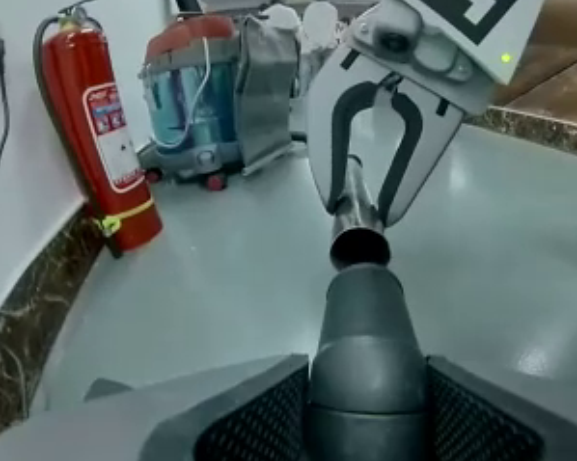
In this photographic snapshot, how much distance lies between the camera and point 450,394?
2.70 inches

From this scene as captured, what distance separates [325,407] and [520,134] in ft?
4.031

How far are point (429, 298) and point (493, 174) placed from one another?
0.501 m

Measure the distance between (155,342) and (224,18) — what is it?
81.4cm

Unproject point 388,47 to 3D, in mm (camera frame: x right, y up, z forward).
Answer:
(56, 113, 150)

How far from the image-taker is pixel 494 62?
119 millimetres

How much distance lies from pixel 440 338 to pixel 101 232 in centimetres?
61.3

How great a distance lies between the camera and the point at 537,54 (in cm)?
66.5

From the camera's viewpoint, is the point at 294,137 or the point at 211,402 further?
the point at 294,137

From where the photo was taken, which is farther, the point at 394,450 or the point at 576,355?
the point at 576,355

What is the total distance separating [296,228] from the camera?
0.551 m

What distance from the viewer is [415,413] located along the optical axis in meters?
0.074

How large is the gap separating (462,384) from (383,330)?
0.108 ft

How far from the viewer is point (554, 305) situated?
0.255 m

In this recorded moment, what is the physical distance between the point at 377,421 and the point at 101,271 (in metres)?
0.615

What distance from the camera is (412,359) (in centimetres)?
8.3

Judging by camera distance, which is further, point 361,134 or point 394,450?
point 361,134

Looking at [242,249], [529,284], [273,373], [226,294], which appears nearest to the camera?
[273,373]

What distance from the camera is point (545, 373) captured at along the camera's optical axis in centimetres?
19.8

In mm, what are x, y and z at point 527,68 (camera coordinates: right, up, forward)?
(825, 597, 723)

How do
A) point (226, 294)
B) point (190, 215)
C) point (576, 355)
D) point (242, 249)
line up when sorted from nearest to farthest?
point (576, 355), point (226, 294), point (242, 249), point (190, 215)

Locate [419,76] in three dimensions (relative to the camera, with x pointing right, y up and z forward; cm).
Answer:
(8.1, 10.2, 16.1)

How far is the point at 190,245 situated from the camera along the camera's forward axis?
569mm
